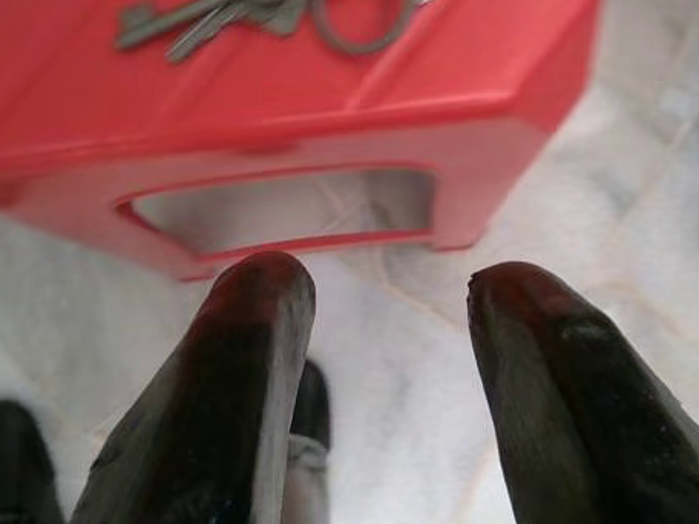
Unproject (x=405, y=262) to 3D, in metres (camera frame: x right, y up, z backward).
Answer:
(0.058, -0.001, -0.651)

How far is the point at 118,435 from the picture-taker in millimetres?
64

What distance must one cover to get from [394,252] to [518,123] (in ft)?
1.443

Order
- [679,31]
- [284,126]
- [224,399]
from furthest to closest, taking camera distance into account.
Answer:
1. [679,31]
2. [284,126]
3. [224,399]

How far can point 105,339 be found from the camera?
66.0cm

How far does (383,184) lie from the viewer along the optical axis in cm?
64.8

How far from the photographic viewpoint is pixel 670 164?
0.651m

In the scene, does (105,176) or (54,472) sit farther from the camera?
(54,472)

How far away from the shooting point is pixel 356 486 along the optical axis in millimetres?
651

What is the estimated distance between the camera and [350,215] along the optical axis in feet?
2.132

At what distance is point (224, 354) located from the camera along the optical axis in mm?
67

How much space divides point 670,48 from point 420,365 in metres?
0.433

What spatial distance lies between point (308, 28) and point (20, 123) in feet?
0.350

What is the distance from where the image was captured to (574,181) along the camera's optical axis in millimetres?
652

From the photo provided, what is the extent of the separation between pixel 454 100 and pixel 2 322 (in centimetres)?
62.2

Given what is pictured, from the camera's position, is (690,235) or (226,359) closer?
(226,359)

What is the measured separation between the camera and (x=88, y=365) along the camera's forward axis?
0.661 meters

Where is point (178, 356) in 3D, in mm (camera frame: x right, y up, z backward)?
(-19, -10, -69)

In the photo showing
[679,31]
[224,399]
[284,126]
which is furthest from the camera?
[679,31]

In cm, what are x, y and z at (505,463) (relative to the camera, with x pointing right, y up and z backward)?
(2.1, -2.8, -8.4)

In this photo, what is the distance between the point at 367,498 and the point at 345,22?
0.552 m

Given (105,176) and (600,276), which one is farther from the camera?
(600,276)

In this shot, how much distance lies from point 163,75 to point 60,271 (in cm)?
51.5
